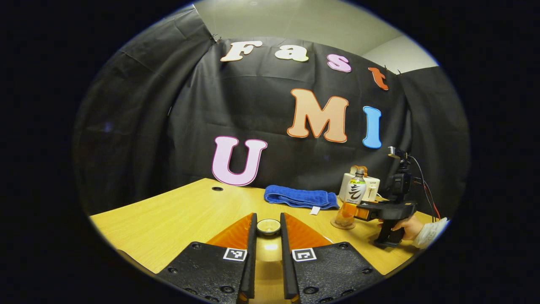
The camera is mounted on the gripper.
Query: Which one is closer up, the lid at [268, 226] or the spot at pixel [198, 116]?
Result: lid at [268, 226]
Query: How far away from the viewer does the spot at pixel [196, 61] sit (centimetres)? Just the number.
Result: 67.5
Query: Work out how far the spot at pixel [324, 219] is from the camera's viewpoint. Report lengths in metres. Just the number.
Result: 0.383
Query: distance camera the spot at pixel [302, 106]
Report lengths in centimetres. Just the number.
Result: 77.2
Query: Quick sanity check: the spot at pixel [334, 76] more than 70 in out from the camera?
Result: No.
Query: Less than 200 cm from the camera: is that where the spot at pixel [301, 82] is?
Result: Yes.
